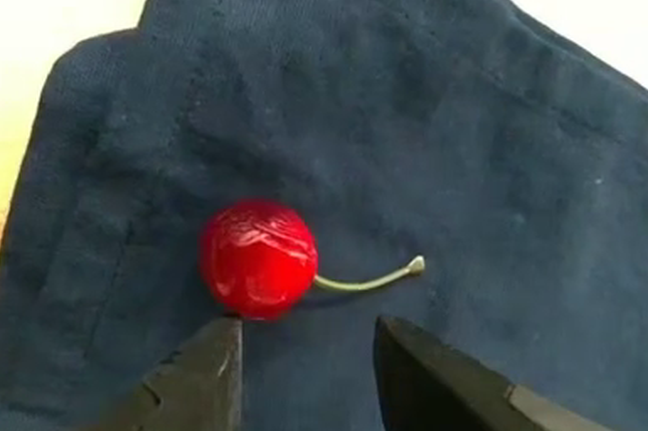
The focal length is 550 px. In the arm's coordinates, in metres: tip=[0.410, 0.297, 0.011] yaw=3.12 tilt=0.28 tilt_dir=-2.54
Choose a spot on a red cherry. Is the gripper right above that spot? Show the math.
Red cherry: pixel (260, 260)
Going straight down, the gripper lands at: (305, 328)
Gap right in the picture ~ -0.013 m
Gap up in the picture ~ 0.019 m
Picture right, in the arm's axes = (cos(yaw), sin(yaw)) = (cos(3.12), sin(3.12)) = (-1.000, 0.022)
Picture up, in the arm's axes = (-sin(yaw), cos(yaw)) = (-0.022, -1.000)
Move = gap right * picture right + gap up * picture up = -0.013 * (-1.000, 0.022) + 0.019 * (-0.022, -1.000) = (0.013, -0.019) m
New position = tip + move = (0.410, 0.297) + (0.013, -0.019) = (0.423, 0.278) m
Length of the move = sqrt(0.013**2 + (-0.019)**2) = 0.023 m
Lined up (within 0.02 m)? 0.023 >= 0.02, so no
